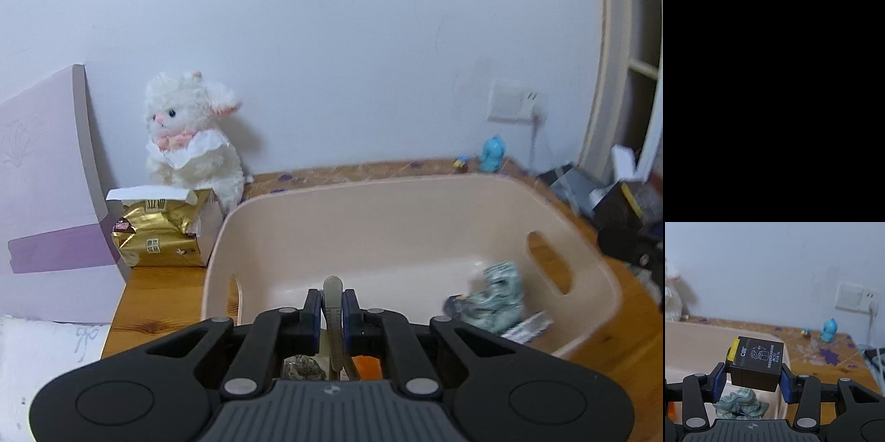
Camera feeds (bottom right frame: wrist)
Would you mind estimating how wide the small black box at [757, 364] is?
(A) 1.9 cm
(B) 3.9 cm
B
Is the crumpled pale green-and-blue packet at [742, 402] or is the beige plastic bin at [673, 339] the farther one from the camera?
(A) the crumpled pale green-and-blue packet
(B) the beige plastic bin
B
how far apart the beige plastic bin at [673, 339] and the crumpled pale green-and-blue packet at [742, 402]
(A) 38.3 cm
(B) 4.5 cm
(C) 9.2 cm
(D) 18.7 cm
D
